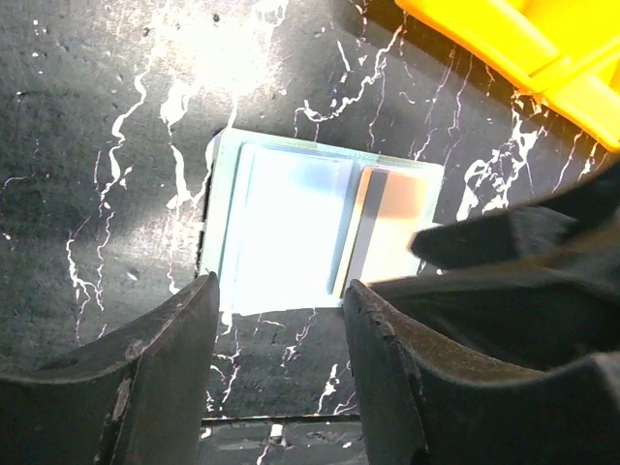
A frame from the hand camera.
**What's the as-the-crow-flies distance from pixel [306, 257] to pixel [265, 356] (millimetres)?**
74 mm

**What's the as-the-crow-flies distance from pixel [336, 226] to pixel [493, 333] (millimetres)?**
137 mm

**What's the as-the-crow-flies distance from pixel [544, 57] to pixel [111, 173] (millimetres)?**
245 mm

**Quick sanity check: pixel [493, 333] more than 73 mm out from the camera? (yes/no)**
Yes

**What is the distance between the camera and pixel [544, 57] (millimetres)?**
245 mm

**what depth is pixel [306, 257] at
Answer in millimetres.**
258 mm

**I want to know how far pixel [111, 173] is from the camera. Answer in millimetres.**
196 mm

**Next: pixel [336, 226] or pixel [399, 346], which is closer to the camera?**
Pixel [399, 346]

